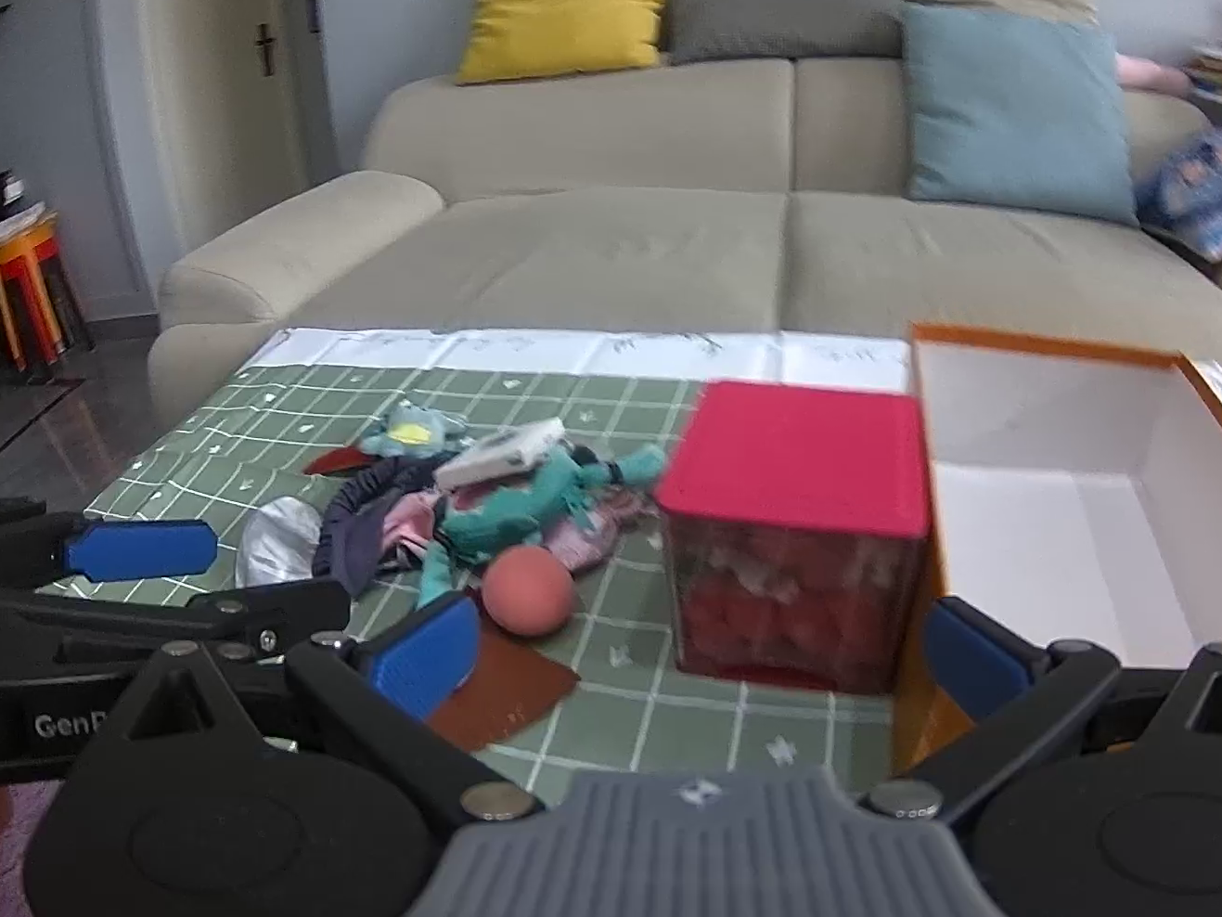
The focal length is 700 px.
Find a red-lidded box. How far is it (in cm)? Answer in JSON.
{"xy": [799, 535], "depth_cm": 28.6}
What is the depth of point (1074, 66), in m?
1.002
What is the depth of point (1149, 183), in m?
1.022
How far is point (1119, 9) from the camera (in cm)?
111.8
